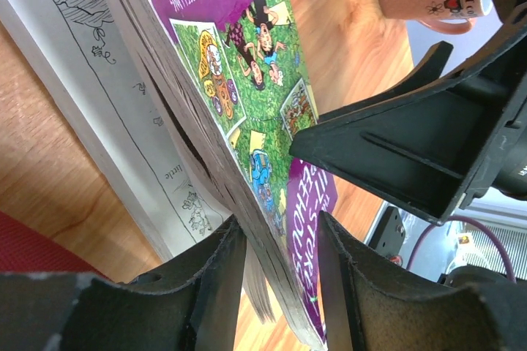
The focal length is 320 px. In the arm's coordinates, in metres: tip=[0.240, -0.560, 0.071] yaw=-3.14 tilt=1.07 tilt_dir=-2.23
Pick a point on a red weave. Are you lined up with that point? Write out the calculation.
Red weave: pixel (8, 248)
Where the gripper would land if it went straight down: (209, 198)
Gap right in the image ≈ -0.095 m
Gap up in the image ≈ 0.000 m
Image right, in the arm's axes = (cos(yaw), sin(yaw)) = (cos(-3.14), sin(-3.14)) = (-1.000, -0.002)
Image up, in the arm's axes = (-sin(yaw), cos(yaw)) = (0.002, -1.000)
Move = gap right × image right + gap up × image up = -0.095 × (-1.000, -0.002) + 0.000 × (0.002, -1.000) = (0.095, 0.000) m
Goal = tip + move = (0.240, -0.560) + (0.095, 0.000) = (0.335, -0.560) m
Distance to move = √(0.095² + 0.000²) = 0.095 m
Lined up (within 0.02 m)? 0.095 ≥ 0.02, so no
